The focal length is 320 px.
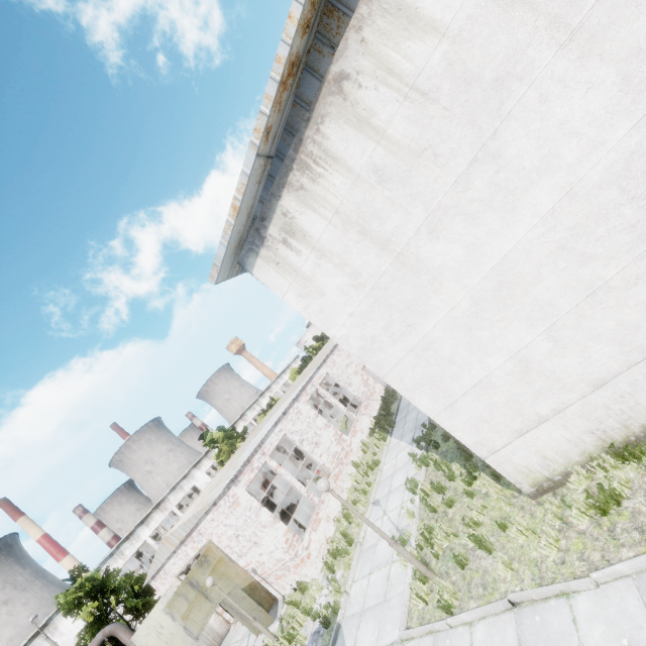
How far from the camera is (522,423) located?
20.1 feet

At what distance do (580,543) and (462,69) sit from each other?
759 cm

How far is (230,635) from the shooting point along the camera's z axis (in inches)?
653

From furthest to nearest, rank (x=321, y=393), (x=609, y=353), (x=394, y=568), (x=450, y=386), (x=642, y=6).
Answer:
(x=321, y=393) → (x=394, y=568) → (x=450, y=386) → (x=609, y=353) → (x=642, y=6)

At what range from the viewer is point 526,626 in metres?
5.17

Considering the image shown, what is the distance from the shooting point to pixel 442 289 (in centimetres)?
575

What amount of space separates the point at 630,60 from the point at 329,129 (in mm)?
3947

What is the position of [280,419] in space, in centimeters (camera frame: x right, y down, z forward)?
(-227, 510, 1708)

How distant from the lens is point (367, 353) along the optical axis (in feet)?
22.2

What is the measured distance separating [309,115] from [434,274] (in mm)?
3461

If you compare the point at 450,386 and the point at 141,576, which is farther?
the point at 141,576

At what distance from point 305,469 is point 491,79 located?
19429 millimetres

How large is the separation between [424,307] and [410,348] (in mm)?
909

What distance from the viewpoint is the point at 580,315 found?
5.13 metres

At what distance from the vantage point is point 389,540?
7.41 metres

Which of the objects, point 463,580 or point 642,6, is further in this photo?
point 463,580

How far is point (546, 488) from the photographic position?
6.43 meters

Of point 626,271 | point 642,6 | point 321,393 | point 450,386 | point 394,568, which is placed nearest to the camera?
point 642,6

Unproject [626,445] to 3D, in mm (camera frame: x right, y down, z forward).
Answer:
(5007, 2025, 5332)

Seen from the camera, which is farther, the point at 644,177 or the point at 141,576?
the point at 141,576

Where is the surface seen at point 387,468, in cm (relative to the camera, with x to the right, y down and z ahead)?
(278, 633, 1402)

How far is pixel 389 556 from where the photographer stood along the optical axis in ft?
31.2

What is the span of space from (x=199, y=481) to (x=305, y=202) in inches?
1933
